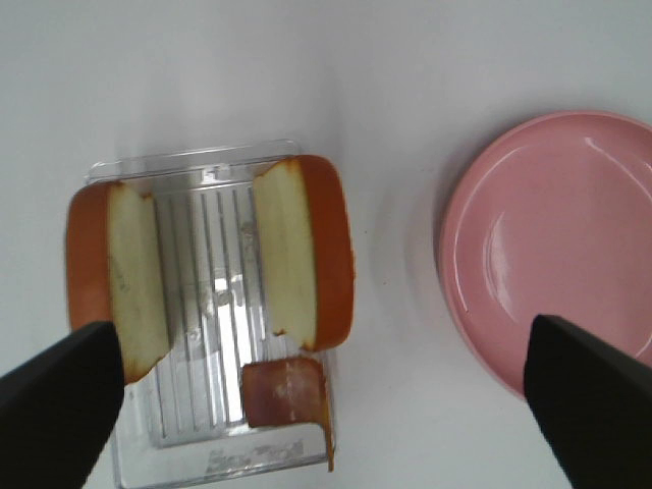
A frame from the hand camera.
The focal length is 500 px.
The side offset from the fingertips to the round pink plate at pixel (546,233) works out to 167 millimeters to the right.
The lateral offset of the bread slice at pixel (307,255) from the gripper fingertips is 6 millimeters to the left.
For the fingertips to be even with the round pink plate, the arm must advance 241 millimeters.
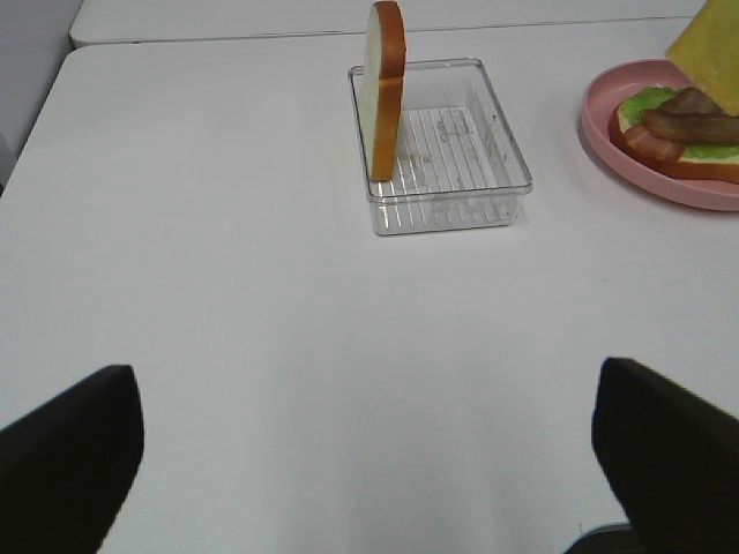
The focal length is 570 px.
The side offset from the fingertips to the bread slice at pixel (381,97) works out to 17 millimeters to the right.
For the fingertips to be even with the bread slice at pixel (381,97), the arm must advance 373 millimeters.
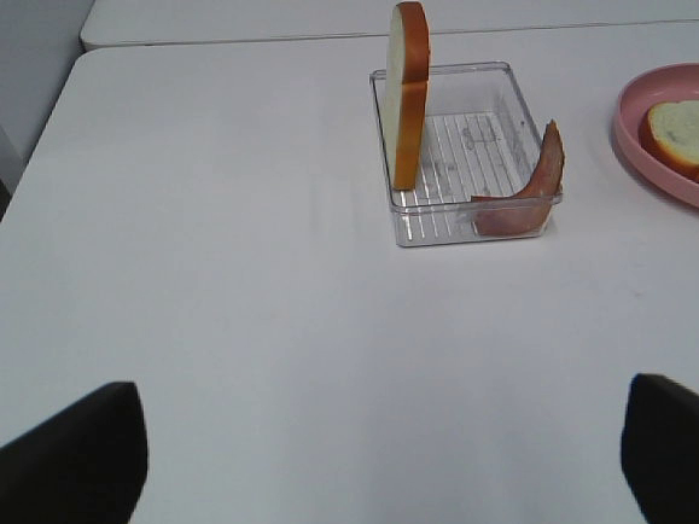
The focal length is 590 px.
The side offset from the fingertips to the white bread slice at pixel (401,115) works out to 19 millimeters to the right.
For the fingertips to be even with the white bread slice at pixel (401,115), the arm must advance 378 millimeters.
